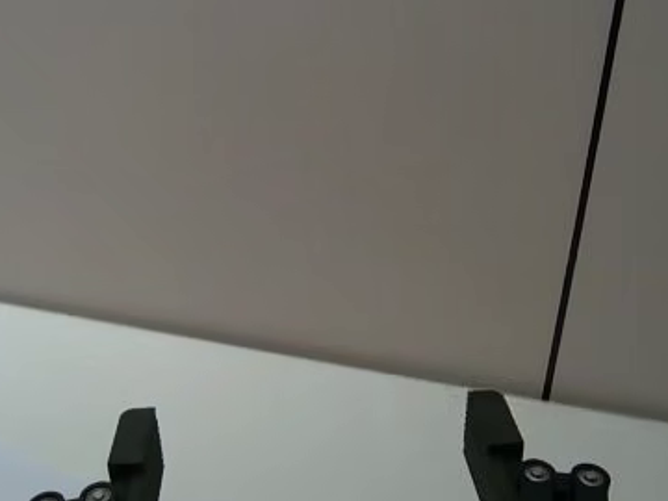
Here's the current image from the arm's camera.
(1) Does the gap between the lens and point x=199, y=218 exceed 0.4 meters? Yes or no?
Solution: Yes
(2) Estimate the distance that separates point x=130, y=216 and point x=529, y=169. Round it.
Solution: 0.26 meters
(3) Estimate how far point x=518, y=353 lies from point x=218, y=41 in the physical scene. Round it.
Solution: 0.26 meters
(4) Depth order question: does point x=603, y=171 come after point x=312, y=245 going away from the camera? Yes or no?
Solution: No
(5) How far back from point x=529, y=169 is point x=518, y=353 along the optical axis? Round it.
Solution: 0.06 meters
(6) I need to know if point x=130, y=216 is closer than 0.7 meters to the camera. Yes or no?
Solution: Yes
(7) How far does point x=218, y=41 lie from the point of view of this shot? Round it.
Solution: 0.41 meters
